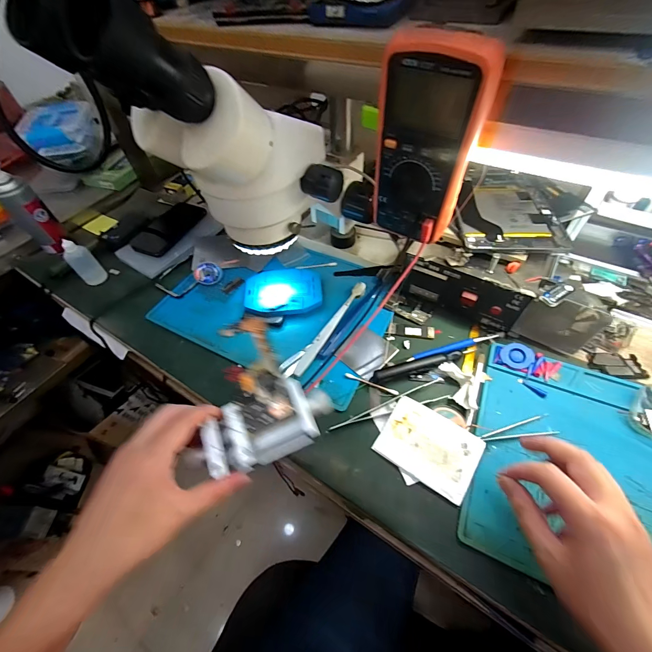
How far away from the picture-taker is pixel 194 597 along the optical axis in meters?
0.865

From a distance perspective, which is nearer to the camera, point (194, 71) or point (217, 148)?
point (194, 71)

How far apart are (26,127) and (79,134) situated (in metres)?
0.097

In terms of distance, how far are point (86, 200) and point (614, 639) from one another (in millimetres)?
986

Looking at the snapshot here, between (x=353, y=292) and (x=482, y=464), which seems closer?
(x=482, y=464)

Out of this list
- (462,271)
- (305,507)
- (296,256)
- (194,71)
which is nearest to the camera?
(194,71)

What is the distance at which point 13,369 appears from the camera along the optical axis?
0.723 meters

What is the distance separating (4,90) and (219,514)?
1.174m

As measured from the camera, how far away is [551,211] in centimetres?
42.3

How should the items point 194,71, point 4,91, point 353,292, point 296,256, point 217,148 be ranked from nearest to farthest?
1. point 194,71
2. point 217,148
3. point 353,292
4. point 296,256
5. point 4,91

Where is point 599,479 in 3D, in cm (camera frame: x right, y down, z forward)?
(21.7, 12.1, 24.7)

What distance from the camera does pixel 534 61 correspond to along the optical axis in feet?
0.781

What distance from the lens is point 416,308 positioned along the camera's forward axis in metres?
0.475

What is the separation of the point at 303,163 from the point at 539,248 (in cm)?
29.9

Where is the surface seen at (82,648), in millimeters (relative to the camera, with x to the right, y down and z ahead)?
(-564, 745, 721)

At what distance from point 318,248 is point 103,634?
104.4 cm

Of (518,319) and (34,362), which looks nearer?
(518,319)

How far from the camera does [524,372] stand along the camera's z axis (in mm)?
397

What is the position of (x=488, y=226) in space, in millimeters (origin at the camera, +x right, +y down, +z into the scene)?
(215, -131, 412)

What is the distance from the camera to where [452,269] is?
16.08 inches

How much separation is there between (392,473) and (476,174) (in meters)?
0.456

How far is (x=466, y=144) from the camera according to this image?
10.48 inches

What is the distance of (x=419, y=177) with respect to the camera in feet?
1.015
